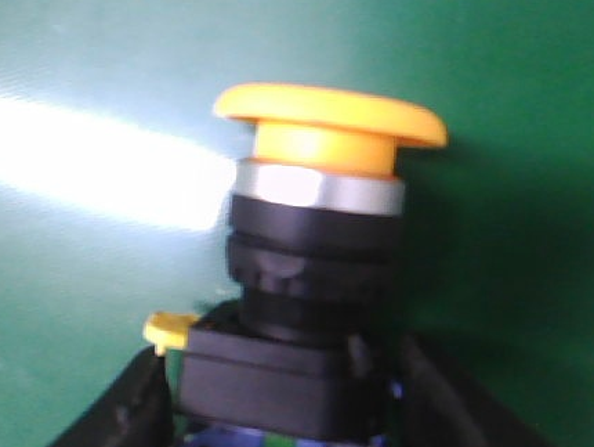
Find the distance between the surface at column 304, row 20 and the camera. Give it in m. Estimated at 0.129 m.
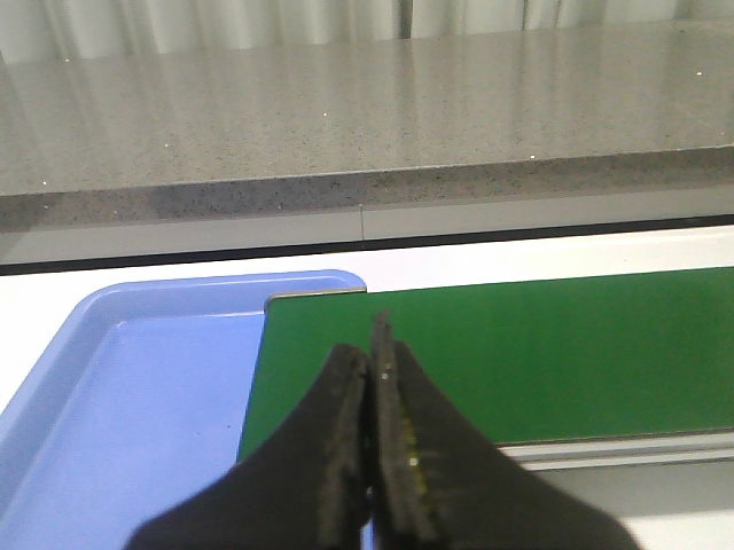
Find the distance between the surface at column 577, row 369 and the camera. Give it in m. Estimated at 0.354 m.
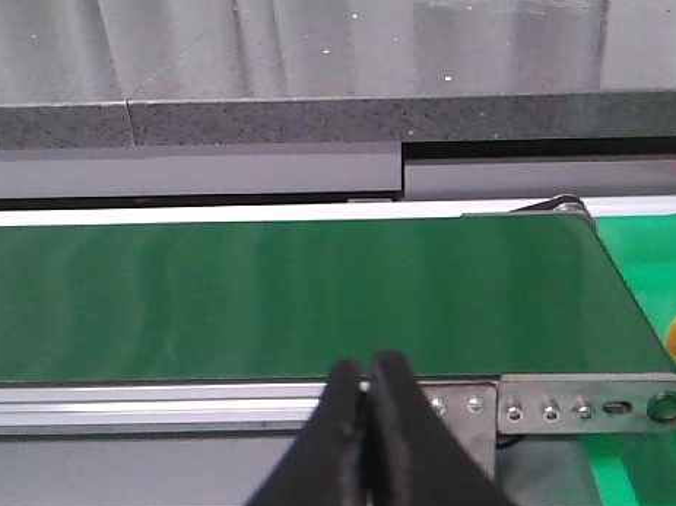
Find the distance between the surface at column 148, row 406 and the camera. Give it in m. Estimated at 0.328 m.
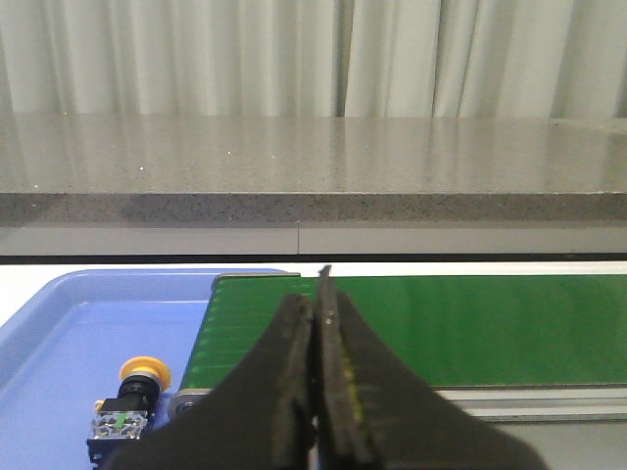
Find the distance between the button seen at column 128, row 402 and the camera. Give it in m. Estimated at 0.341 m.
